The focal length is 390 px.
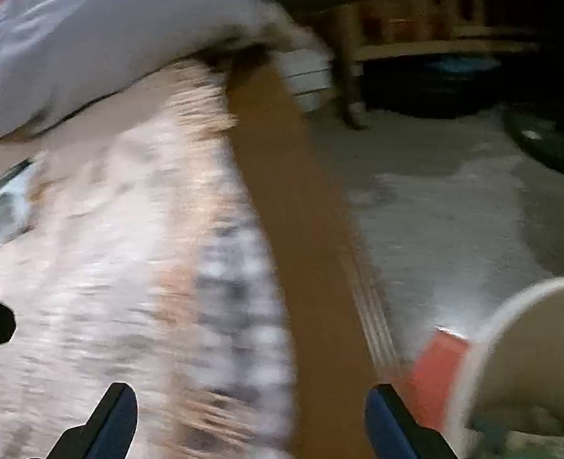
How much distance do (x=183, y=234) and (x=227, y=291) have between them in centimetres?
5.4

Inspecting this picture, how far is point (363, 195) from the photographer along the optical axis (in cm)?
88.0

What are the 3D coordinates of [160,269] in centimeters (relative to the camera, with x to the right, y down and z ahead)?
(-6.8, 2.2, 21.1)

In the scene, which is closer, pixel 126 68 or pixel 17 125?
pixel 126 68

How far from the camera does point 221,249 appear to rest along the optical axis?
0.20m

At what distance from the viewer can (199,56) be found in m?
0.40

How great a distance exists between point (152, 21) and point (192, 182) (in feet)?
0.65

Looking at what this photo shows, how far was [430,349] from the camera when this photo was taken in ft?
1.65

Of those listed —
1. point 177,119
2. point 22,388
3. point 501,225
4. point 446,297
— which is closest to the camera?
point 22,388

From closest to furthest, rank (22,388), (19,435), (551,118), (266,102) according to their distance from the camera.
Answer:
(19,435) < (22,388) < (266,102) < (551,118)

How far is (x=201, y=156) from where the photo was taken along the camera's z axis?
269 mm

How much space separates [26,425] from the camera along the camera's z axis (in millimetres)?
157

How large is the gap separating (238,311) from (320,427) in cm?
6.4

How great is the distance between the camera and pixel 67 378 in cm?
17.8

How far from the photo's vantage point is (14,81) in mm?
343

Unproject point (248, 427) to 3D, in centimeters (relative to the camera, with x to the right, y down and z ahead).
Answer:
(-1.2, 7.8, 14.1)

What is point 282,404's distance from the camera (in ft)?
0.48

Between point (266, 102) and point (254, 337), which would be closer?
point (254, 337)

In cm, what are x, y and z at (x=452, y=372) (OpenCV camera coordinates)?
(23.4, 18.2, 46.3)

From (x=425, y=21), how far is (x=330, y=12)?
0.25 m

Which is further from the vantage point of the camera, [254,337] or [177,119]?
[177,119]

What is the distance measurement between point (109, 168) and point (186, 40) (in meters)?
0.15

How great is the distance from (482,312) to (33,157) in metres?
0.76
